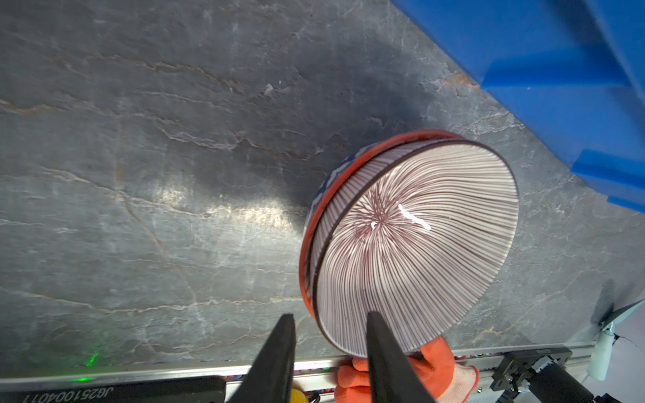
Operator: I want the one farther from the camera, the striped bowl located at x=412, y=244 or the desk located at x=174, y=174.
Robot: The striped bowl.
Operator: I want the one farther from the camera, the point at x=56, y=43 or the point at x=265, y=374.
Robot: The point at x=56, y=43.
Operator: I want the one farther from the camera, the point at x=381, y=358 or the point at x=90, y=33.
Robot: The point at x=90, y=33.
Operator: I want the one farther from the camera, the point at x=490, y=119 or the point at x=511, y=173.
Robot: The point at x=490, y=119.
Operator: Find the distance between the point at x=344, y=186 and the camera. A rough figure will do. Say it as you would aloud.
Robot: Nine centimetres.
